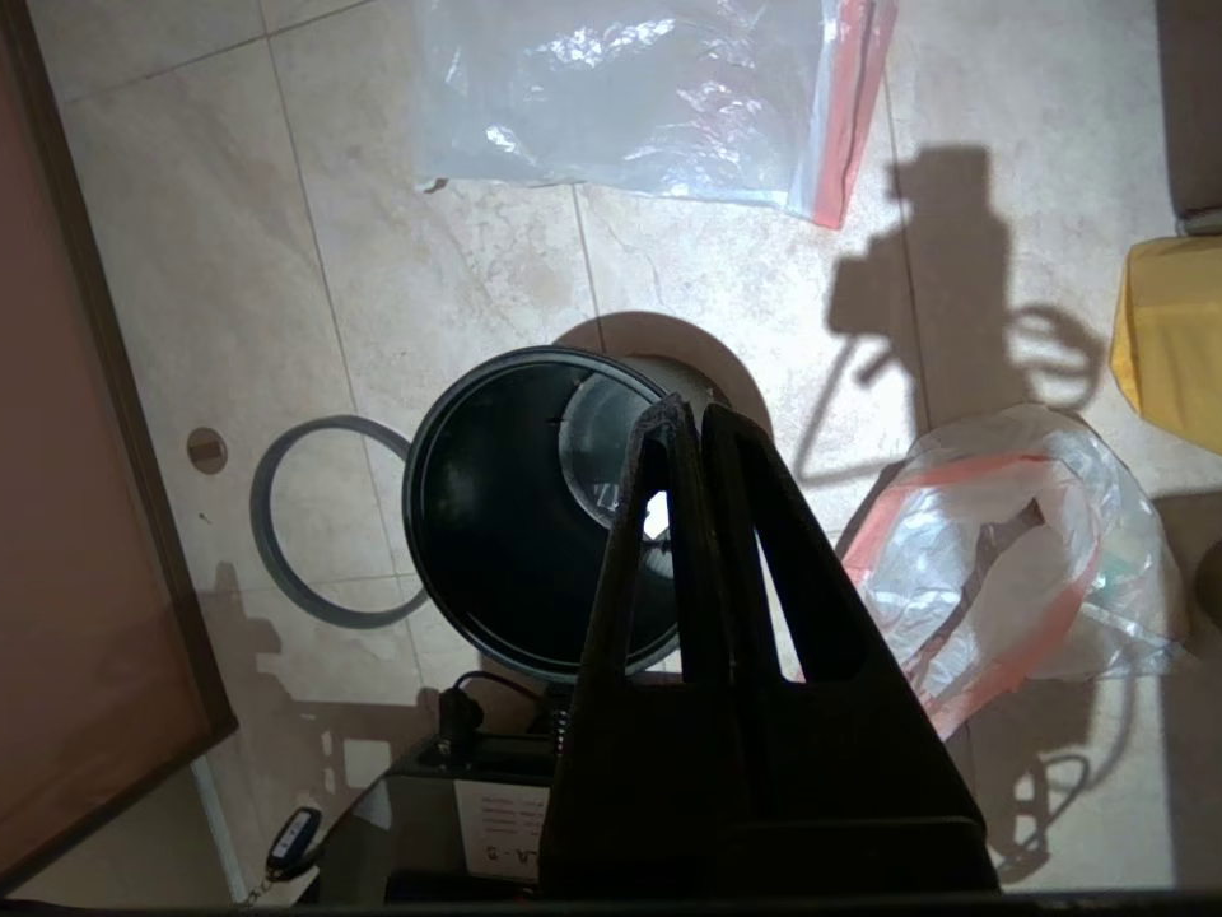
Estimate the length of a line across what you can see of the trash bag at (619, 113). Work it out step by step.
Physical span ~ 43.8 cm
Opposite edges: (419, 113), (870, 113)
Apparent span = 870 - 419 = 451 px
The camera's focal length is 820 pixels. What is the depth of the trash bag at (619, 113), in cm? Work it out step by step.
Distance from the camera = focal length * physical span / apparent span = 820 * 43.8 / 451 = 79.6 cm
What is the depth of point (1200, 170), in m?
0.687
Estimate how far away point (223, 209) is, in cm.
94.1
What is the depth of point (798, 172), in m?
0.740
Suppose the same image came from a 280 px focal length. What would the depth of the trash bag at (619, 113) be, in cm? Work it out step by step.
Distance from the camera = focal length * physical span / apparent span = 280 * 43.8 / 451 = 27.2 cm
